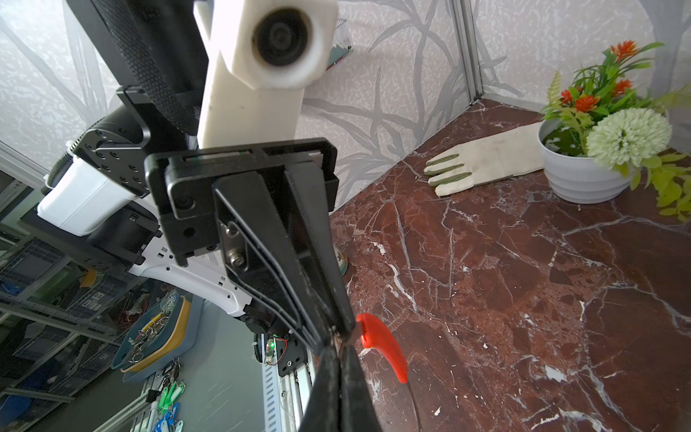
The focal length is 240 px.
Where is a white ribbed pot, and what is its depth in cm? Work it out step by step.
Position in the image: (581, 182)
Endpoints: (540, 145), (612, 197)
Size in pixels = sqrt((612 - 540)^2 + (197 - 145)^2) = 89 px
Actual size: about 13.6 cm
Distance from the camera = focal length * actual size / size in pixels = 240 * 13.6 / 89 = 36.7 cm
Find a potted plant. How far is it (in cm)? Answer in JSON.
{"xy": [605, 129], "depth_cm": 29.1}
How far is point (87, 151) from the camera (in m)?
0.193
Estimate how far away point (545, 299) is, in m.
0.363
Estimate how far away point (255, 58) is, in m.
0.082
